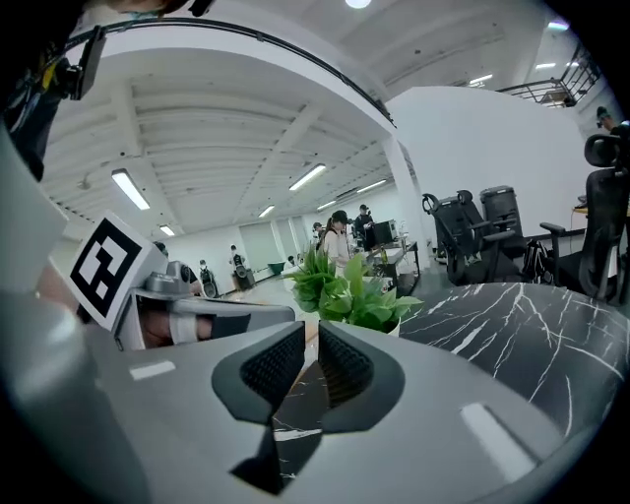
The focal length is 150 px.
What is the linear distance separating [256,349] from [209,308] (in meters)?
0.070

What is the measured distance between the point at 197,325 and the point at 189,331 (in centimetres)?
1.0

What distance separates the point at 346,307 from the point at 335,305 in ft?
0.068

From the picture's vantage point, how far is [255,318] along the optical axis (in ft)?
0.432

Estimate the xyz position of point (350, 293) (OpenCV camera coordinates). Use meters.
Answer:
(0.067, 0.082, 0.269)

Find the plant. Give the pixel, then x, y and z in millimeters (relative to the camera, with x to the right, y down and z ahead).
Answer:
(346, 291), at (58, 79, 271)

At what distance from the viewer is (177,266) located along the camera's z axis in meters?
0.139

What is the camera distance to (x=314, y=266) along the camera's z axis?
11.26 inches

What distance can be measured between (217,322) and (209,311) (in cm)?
1.2

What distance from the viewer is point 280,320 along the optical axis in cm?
14.6

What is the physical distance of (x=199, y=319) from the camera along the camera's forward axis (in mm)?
106

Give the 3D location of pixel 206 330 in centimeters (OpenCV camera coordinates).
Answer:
(-9.7, 7.1, 10.6)

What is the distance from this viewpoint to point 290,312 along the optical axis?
6.03 inches

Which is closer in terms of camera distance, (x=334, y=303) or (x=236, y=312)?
(x=236, y=312)

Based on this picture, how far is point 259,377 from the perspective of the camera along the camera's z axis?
69 mm

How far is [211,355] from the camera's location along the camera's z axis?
0.068 m
